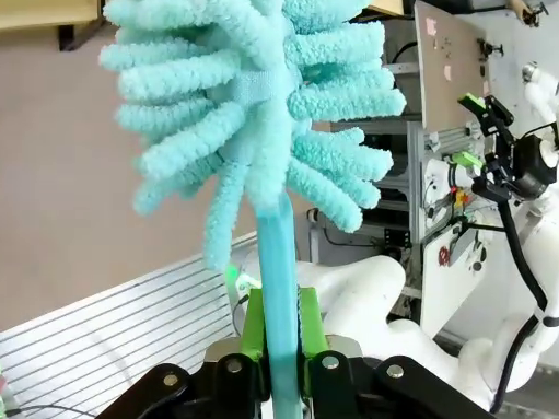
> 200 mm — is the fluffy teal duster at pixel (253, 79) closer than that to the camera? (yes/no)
yes
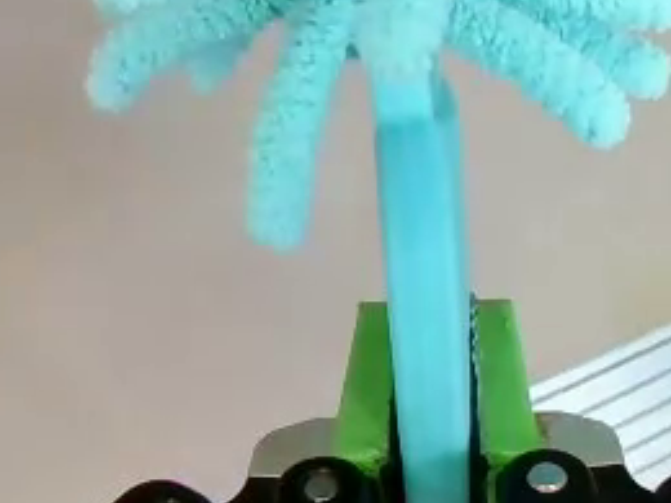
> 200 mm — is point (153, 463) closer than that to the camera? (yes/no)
no
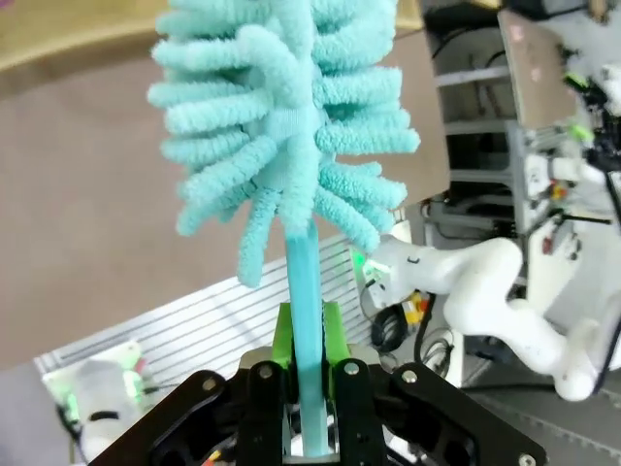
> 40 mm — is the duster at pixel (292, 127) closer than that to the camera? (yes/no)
no
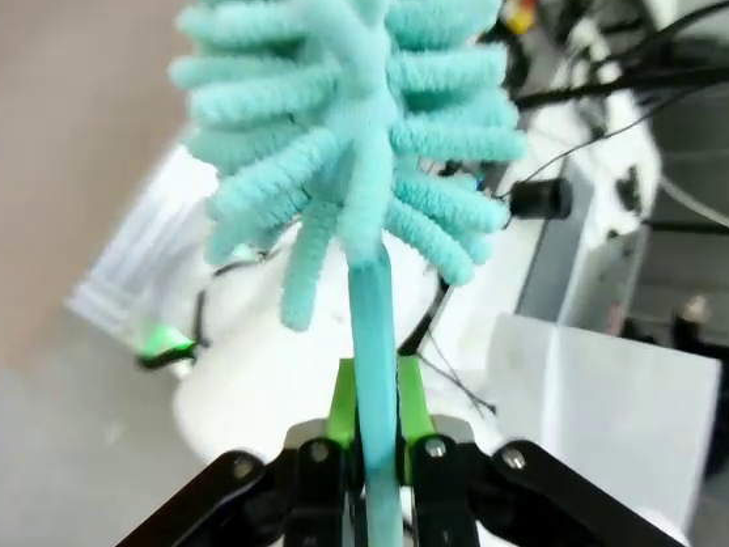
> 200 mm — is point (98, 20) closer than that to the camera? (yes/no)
no
